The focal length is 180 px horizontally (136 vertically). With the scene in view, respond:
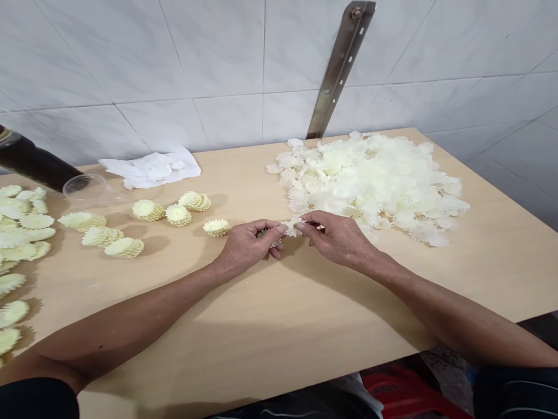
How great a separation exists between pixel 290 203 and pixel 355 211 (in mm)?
132

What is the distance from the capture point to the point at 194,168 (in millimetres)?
425

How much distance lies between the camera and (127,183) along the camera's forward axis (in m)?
0.381

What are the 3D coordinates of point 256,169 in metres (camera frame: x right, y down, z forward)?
(-0.057, -0.132, 0.452)

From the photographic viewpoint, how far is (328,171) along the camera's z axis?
1.397 ft

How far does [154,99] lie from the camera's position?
34.0 cm

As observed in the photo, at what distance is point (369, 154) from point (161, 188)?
19.90 inches

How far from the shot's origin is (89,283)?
10.87 inches

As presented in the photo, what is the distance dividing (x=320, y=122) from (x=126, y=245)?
57.8cm

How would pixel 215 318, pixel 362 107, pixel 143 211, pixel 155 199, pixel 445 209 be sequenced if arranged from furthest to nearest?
pixel 362 107 > pixel 445 209 > pixel 155 199 > pixel 143 211 > pixel 215 318

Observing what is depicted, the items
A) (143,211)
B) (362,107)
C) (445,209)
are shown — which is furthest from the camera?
(362,107)

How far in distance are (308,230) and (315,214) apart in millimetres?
36

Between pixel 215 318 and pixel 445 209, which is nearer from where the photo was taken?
pixel 215 318

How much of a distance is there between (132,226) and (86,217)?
7.3cm

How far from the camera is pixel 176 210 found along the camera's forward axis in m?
0.325

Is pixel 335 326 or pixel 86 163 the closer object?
pixel 335 326

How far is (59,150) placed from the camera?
1.220ft

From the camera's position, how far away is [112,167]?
37.1 cm

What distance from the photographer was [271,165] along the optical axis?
463 millimetres

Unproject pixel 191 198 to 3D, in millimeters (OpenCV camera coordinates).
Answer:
(-165, -27, 332)

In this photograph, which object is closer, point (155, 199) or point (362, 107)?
point (155, 199)

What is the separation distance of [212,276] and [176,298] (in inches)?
2.30

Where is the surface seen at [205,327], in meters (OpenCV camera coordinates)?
(-0.109, 0.233, 0.262)
